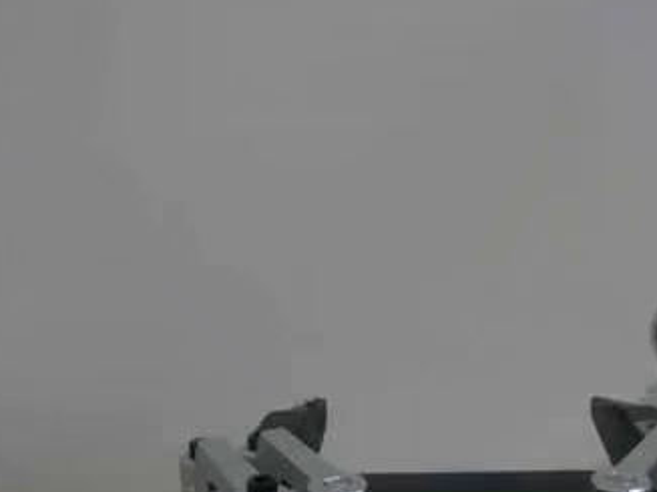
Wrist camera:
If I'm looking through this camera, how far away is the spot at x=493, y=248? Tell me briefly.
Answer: Somewhere near 0.606 m.
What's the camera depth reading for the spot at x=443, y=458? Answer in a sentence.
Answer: The depth is 0.634 m.
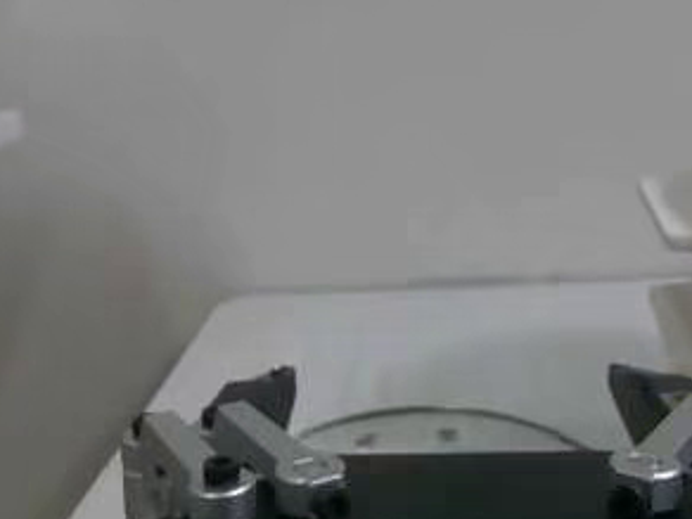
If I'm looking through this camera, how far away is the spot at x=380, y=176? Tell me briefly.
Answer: Somewhere near 0.713 m.
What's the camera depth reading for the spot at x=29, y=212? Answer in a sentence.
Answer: The depth is 0.781 m.
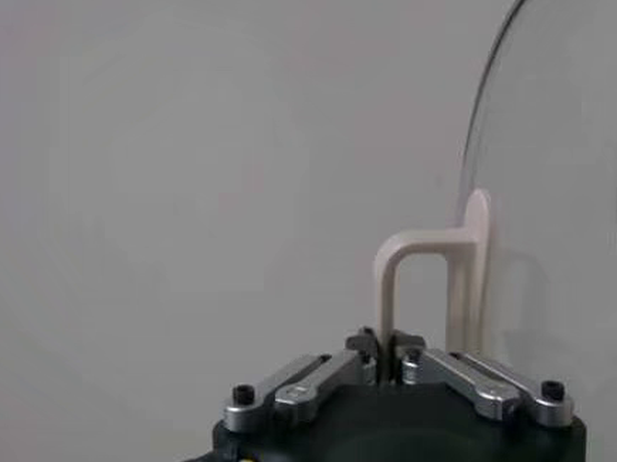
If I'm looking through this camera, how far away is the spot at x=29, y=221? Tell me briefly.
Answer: Somewhere near 0.620 m.
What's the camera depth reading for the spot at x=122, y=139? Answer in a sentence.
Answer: The depth is 0.577 m.
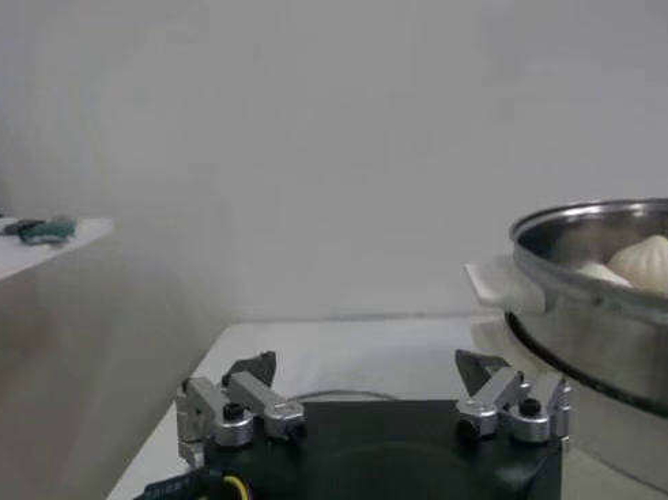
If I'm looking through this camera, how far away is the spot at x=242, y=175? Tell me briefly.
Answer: Somewhere near 0.690 m.
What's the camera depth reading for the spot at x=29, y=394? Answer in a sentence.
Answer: The depth is 0.841 m.
